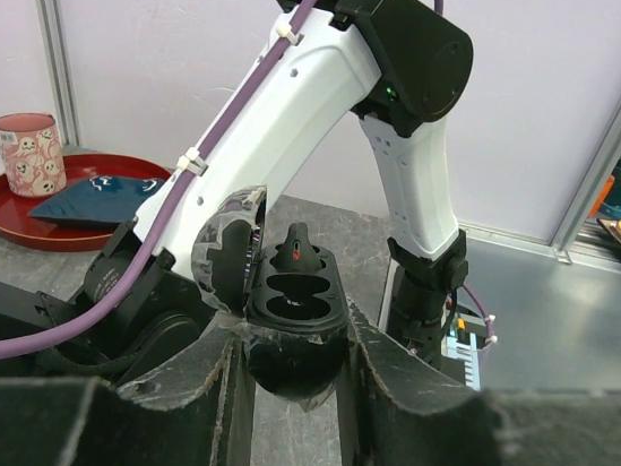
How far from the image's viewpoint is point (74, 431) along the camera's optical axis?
0.104ft

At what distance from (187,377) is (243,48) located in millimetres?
800

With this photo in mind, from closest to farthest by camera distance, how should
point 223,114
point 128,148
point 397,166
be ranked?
point 223,114 < point 397,166 < point 128,148

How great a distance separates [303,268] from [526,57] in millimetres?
707

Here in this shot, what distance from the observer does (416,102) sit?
0.302 metres

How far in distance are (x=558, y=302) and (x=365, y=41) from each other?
0.583 m

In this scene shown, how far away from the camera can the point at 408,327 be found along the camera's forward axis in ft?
1.791

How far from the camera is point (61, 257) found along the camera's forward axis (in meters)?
0.614

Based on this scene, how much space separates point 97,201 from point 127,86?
305mm

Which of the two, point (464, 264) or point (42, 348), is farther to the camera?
point (464, 264)

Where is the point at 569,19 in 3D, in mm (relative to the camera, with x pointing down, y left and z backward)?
(-309, -375, -651)

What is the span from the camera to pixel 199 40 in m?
0.802

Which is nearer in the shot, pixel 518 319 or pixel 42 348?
pixel 42 348

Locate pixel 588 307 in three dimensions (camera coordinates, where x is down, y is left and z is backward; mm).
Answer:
(114, -427, -678)

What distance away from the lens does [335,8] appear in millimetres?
259

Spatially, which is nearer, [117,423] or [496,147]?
[117,423]

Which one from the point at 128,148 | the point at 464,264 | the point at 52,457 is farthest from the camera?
the point at 128,148

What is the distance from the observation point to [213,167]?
261mm

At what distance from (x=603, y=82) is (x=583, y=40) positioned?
72mm

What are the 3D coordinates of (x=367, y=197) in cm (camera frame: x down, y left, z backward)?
(-6.8, -10.9, -86.4)

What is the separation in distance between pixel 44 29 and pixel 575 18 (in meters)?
0.917

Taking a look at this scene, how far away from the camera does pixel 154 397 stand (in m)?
0.068

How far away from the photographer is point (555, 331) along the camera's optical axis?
2.022 ft
